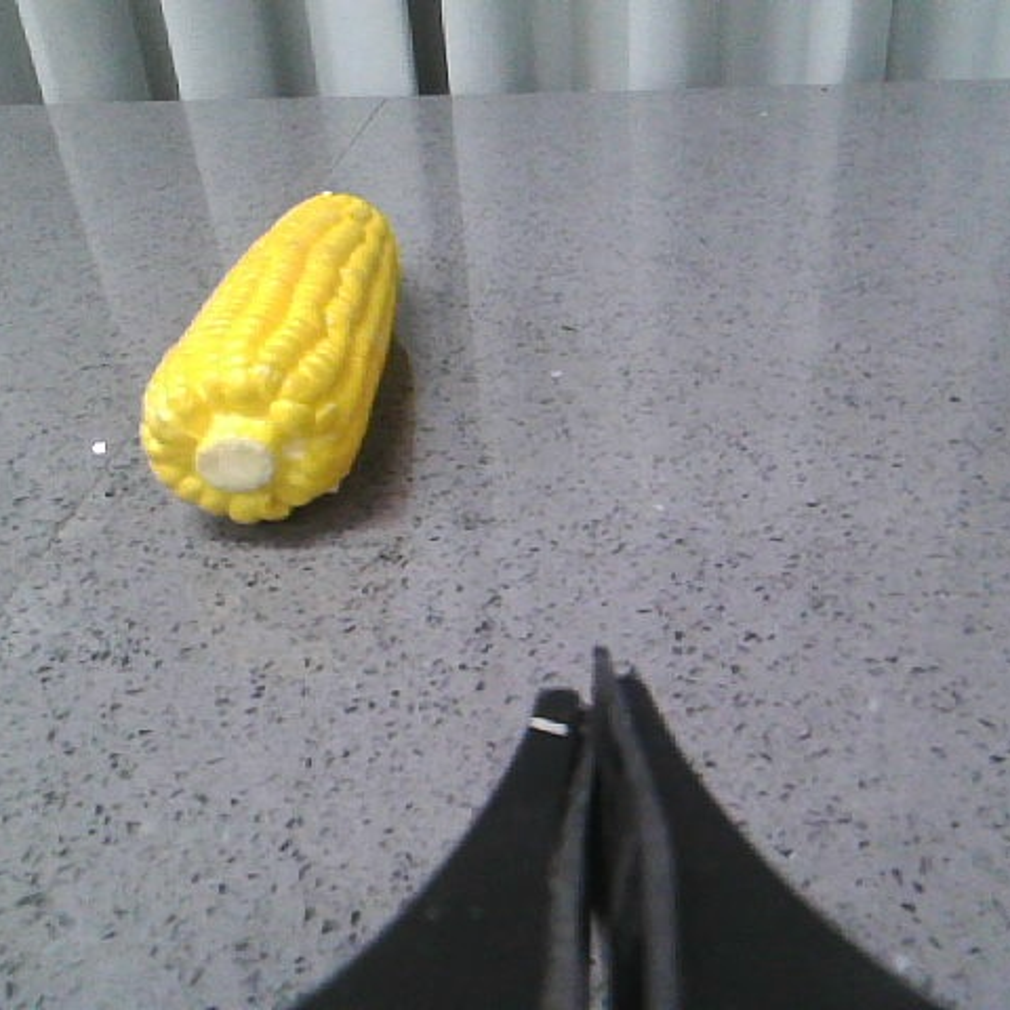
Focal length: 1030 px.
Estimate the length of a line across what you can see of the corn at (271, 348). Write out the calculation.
True size ≈ 5.4 cm
Edges: (207, 298), (369, 423)
Size in the image = √((369 − 207)² + (423 − 298)²) = 205 px
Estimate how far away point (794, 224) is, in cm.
43.2
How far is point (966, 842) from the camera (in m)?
0.17
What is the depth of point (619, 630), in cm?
22.0
